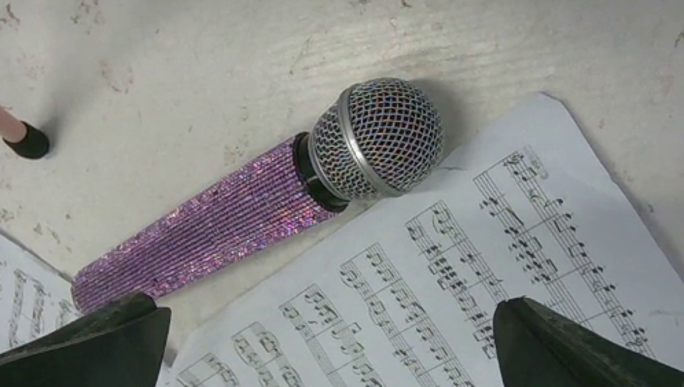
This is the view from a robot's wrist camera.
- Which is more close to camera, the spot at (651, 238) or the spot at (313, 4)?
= spot at (651, 238)
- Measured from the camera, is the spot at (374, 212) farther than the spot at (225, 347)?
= No.
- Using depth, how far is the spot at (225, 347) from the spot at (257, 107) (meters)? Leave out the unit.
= 0.140
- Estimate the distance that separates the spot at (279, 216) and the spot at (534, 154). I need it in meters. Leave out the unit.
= 0.114
